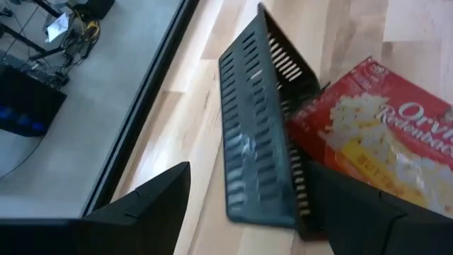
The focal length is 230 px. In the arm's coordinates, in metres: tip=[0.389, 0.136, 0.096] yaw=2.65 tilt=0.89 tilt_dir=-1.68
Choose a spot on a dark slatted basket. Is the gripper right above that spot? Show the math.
Dark slatted basket: at (258, 153)
Where the gripper would land: (259, 176)
Gap right in the picture ≈ 0.001 m
Gap up in the picture ≈ 0.013 m
Picture right, in the arm's axes = (cos(yaw), sin(yaw)) = (cos(2.65), sin(2.65)) = (-0.882, 0.472)
Picture up, in the arm's axes = (-sin(yaw), cos(yaw)) = (-0.472, -0.882)
Move = gap right · picture right + gap up · picture up = 0.001 · (-0.882, 0.472) + 0.013 · (-0.472, -0.882) = (-0.007, -0.011) m
Goal = tip + move = (0.389, 0.136) + (-0.007, -0.011) = (0.382, 0.125) m
Length of the move = √((-0.007)² + (-0.011)²) = 0.013 m
Lined up (within 0.02 m)? 0.013 < 0.02, so yes
